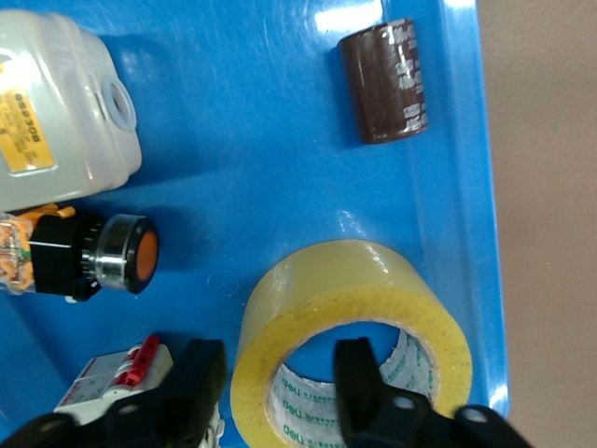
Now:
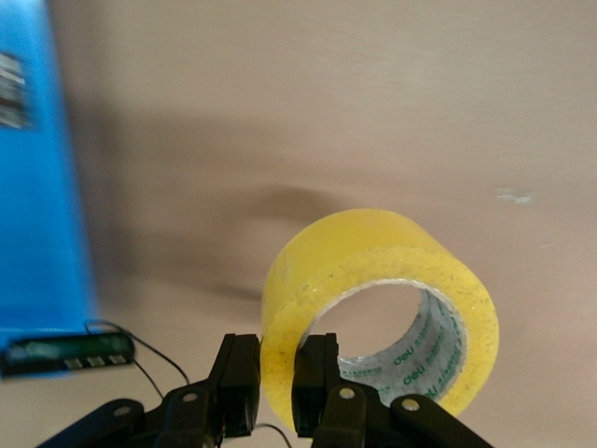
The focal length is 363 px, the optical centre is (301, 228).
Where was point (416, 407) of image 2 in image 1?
on the gripper
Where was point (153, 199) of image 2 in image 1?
[546, 186]
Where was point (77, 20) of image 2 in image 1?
out of view
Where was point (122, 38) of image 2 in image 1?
out of view
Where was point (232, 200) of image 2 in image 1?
out of view
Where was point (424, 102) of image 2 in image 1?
out of view
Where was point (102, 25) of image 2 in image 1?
out of view
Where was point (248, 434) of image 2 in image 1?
moved
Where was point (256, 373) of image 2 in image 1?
on the gripper
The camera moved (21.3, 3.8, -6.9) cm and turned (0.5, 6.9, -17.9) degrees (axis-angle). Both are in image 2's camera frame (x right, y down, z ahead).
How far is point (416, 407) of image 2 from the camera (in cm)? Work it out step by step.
Same point in image 1: it moves with the camera, so can't triangulate
Estimated depth ≈ 10.5 cm
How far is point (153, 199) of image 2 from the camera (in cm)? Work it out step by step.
Same point in image 1: (546, 186)
Lens distortion: small
Corrected for the turn = (546, 186) rotated by (-0.5, -6.9, 17.9) degrees = (488, 257)
Disparity in x = 488 − 153 = 335 px
Pixels from centre = 488 − 301 = 187 px
Depth = (focal length × move right − pixels from centre × move ahead) / disparity = (363 × 21.3 − 187 × (-6.9)) / 335 = (7731.9 − (-1290.3)) / 335 = 9022.2 / 335 = 26.9 cm
